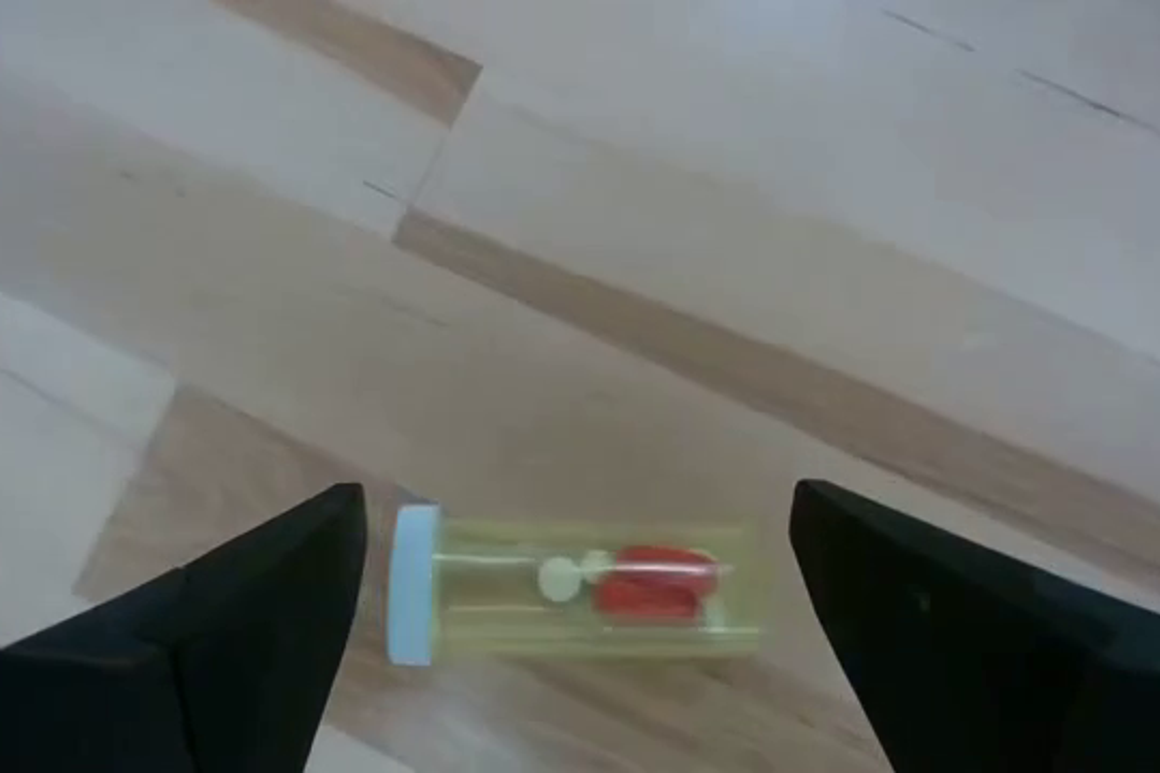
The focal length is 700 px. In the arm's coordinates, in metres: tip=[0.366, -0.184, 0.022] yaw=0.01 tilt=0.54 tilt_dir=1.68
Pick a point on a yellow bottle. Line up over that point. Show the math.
Yellow bottle: pixel (572, 587)
Going straight down, the gripper lands at: (584, 516)
Gap right in the image ≈ -0.002 m
Gap up in the image ≈ -0.013 m
Image right, in the arm's axes = (cos(yaw), sin(yaw)) = (cos(0.01), sin(0.01)) = (1.000, 0.010)
Image up, in the arm's axes = (-sin(yaw), cos(yaw)) = (-0.010, 1.000)
Move = gap right * image right + gap up * image up = -0.002 * (1.000, 0.010) + (-0.013) * (-0.010, 1.000) = (-0.002, -0.013) m
Target = tip + move = (0.366, -0.184) + (-0.002, -0.013) = (0.364, -0.197) m
Distance to move = sqrt((-0.002)^2 + (-0.013)^2) = 0.013 m
Lined up to begin with (within 0.02 m)? 0.013 < 0.02, so yes
